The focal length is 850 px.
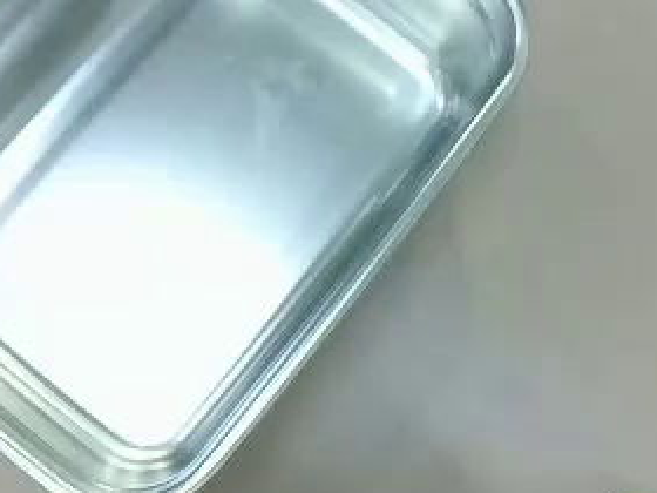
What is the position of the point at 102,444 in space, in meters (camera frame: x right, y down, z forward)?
(-0.068, 0.059, 0.245)

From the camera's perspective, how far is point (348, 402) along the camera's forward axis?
0.848 feet

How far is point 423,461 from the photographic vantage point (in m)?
0.258

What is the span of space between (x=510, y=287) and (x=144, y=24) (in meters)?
0.149

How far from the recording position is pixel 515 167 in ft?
0.918

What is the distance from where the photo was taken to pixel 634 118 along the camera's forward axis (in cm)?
29.0

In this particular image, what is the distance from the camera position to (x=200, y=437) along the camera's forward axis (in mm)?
243

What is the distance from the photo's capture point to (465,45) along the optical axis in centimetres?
25.9

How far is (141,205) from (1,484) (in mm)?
98

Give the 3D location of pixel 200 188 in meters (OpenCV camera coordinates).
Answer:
(-0.040, -0.018, 0.265)

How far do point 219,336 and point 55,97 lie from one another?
0.095 m

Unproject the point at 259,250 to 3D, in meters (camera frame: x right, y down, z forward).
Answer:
(-0.021, 0.001, 0.263)

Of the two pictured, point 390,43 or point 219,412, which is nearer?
point 219,412

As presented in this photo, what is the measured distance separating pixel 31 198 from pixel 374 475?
13.8 cm

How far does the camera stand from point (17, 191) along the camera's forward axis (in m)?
0.258

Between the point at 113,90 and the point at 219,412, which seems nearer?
the point at 219,412

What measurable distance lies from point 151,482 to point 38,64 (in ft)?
0.445

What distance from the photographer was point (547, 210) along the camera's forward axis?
0.279 meters

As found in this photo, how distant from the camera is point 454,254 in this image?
271mm

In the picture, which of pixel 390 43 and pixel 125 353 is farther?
pixel 390 43

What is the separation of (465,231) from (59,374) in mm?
136
